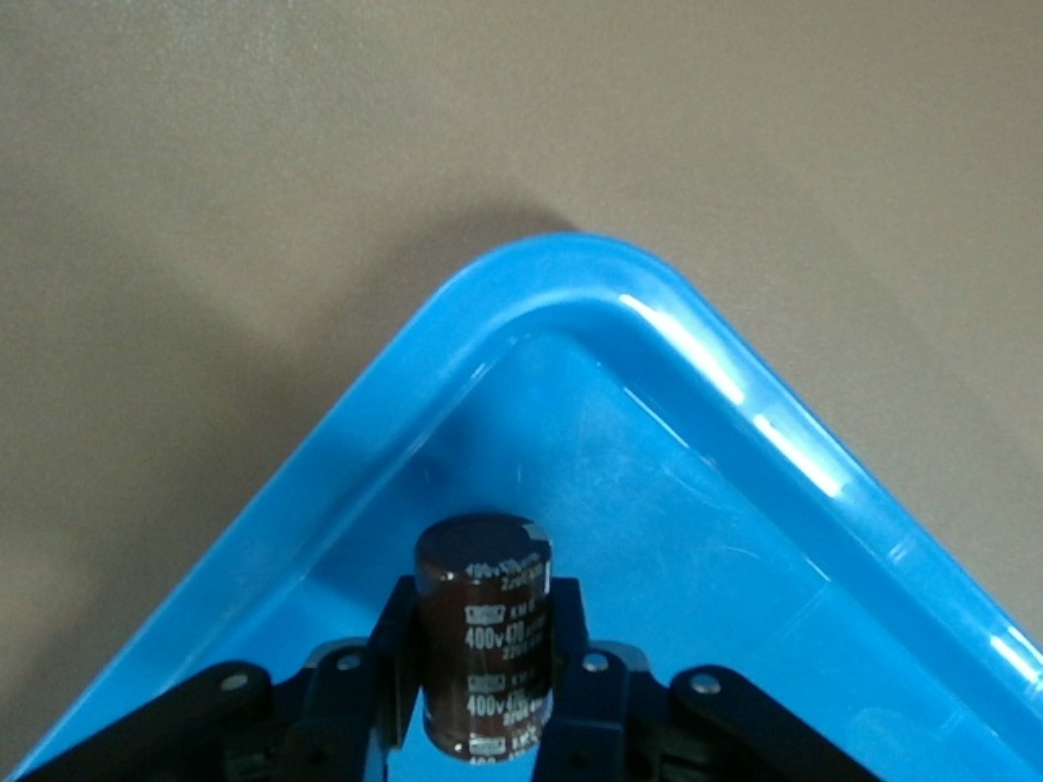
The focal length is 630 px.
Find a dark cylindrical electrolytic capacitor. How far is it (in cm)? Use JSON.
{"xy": [483, 566], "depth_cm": 12.5}
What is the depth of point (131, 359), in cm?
14.6
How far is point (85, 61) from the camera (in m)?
0.130
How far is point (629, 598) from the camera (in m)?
0.179
